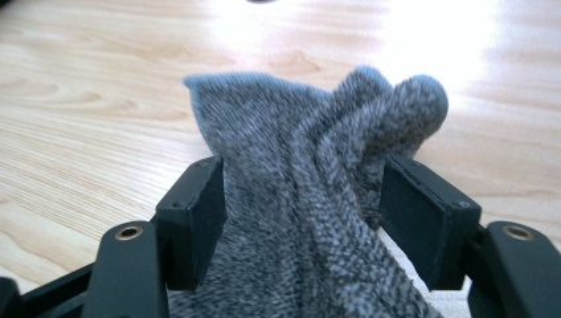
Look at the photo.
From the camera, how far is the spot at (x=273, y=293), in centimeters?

10.5 cm

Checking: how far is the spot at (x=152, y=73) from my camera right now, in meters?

0.233 m

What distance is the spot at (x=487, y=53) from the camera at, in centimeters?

18.8 cm

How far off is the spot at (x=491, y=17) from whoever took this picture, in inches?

8.0 in

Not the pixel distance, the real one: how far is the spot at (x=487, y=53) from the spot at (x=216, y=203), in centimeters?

20.3 cm

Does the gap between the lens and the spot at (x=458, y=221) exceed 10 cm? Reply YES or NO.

NO

